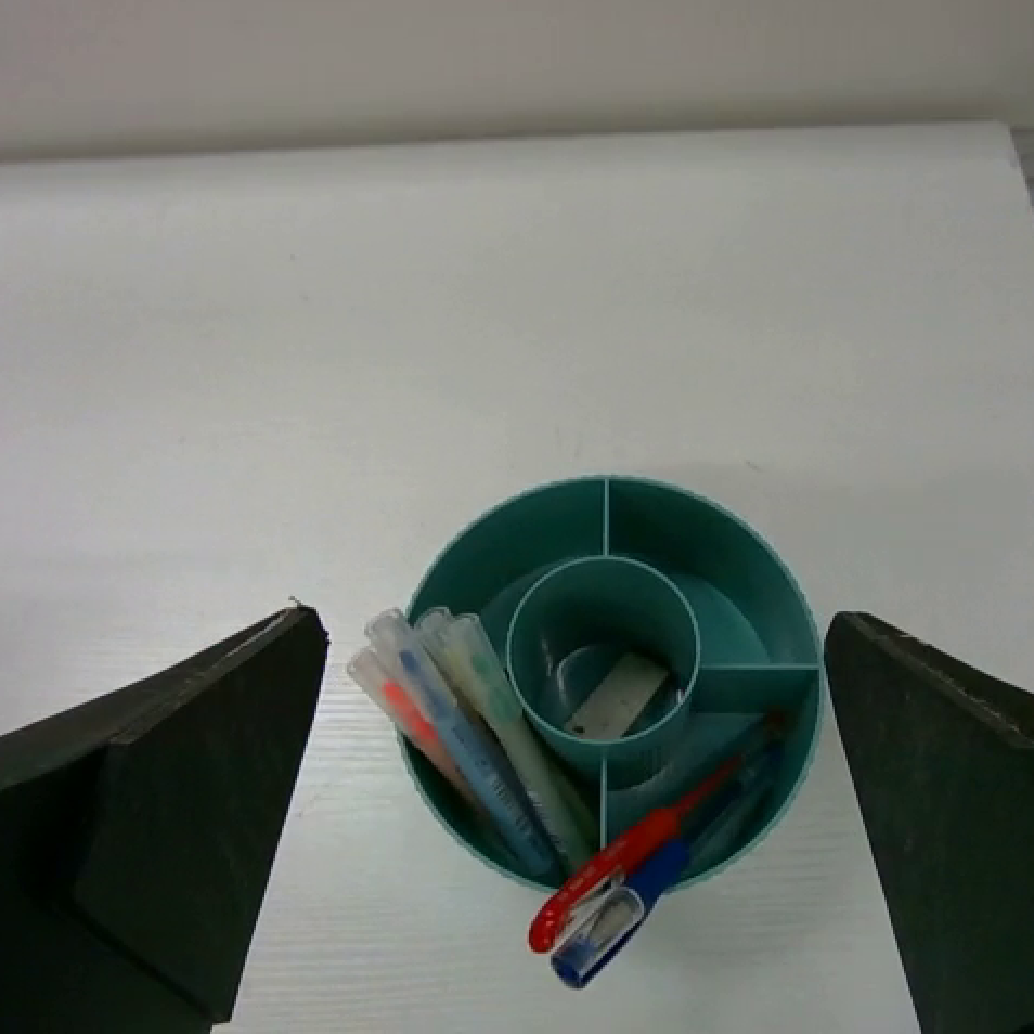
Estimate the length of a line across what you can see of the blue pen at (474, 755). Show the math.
Physical size ≈ 10.2 cm
Opposite edges: (381, 616), (552, 872)
Size in pixels = √((552 - 381)² + (872 - 616)²) = 308 px
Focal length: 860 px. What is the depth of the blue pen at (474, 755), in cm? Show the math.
Depth = focal length · physical size / size in pixels = 860 · 10.2 / 308 = 28.5 cm
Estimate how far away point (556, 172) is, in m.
0.522
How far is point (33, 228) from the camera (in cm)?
52.9
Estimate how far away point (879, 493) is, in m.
0.417
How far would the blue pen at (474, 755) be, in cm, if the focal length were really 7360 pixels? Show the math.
Depth = focal length · physical size / size in pixels = 7360 · 10.2 / 308 = 243.7 cm
